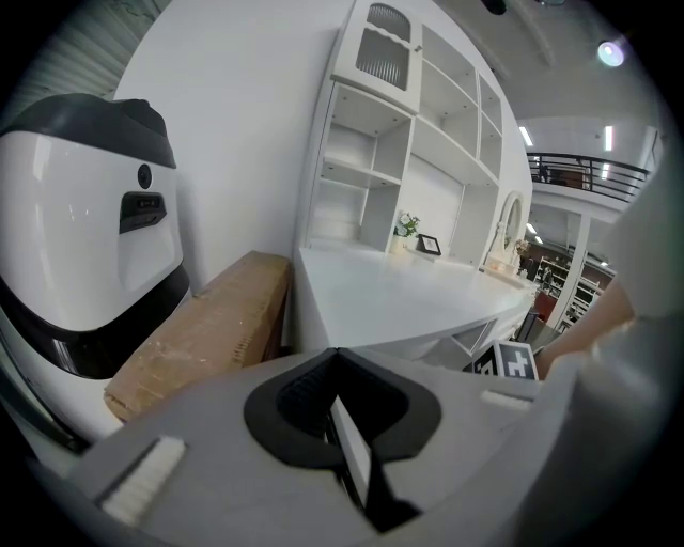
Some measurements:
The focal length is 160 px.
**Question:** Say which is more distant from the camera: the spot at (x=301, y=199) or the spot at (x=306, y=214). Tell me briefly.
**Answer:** The spot at (x=301, y=199), I'd say.

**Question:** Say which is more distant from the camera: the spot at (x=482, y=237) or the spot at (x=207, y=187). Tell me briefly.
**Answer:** The spot at (x=482, y=237), I'd say.

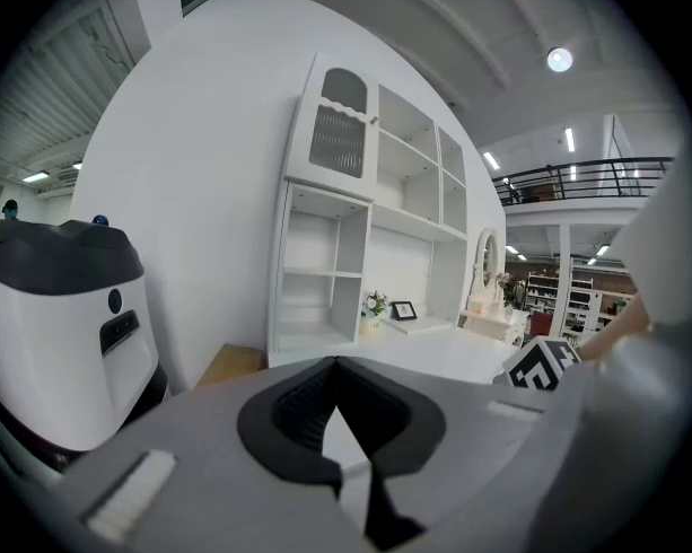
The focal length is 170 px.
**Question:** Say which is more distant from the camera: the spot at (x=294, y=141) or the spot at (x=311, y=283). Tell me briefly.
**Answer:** The spot at (x=311, y=283), I'd say.

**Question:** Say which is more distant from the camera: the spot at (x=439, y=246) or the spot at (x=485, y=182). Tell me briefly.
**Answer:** The spot at (x=485, y=182), I'd say.

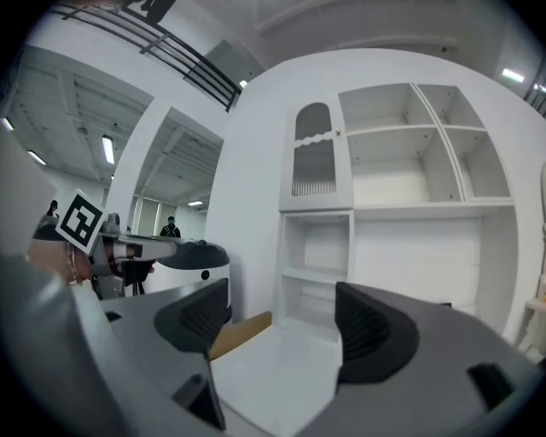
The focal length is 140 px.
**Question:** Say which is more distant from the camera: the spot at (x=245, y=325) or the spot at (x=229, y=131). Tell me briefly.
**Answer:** The spot at (x=229, y=131), I'd say.

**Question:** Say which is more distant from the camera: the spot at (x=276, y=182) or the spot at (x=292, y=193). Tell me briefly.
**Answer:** The spot at (x=276, y=182), I'd say.

